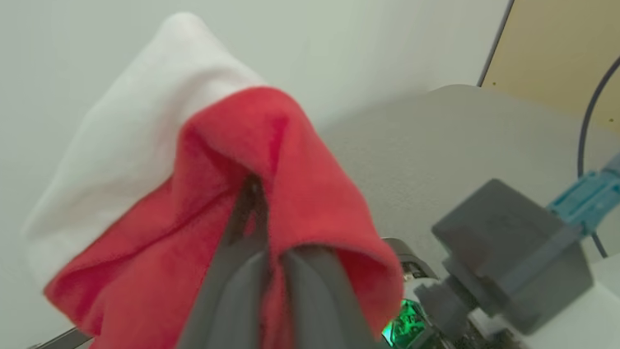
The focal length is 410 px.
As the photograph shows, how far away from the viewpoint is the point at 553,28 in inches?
50.75

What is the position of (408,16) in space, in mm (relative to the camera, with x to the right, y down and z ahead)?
(267, -428, 1074)

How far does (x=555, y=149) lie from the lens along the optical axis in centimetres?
93.2

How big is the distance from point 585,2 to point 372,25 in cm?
79.1

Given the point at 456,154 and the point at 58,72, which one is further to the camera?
the point at 456,154

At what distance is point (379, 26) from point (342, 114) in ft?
0.768

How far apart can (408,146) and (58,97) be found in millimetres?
612

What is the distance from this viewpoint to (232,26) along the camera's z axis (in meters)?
0.618

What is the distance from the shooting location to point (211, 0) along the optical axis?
56.4 centimetres

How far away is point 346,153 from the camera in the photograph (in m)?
0.732

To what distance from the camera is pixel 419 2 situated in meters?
1.081

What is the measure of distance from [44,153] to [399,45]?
0.913m

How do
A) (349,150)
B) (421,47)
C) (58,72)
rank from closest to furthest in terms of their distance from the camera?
(58,72) < (349,150) < (421,47)

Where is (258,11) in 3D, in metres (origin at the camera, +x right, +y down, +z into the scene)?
(-0.086, -0.273, 0.648)

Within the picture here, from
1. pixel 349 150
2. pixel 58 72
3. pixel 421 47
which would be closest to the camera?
pixel 58 72

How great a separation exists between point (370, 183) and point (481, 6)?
1111mm

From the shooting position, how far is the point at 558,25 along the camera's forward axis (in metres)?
1.284

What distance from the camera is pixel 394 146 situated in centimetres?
80.1

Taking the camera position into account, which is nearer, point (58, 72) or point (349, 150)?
point (58, 72)

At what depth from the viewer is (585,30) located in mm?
1264

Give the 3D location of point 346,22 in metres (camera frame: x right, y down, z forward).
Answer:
(0.078, -0.332, 0.858)

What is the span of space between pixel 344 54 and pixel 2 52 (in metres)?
0.676

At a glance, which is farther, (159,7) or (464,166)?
(464,166)
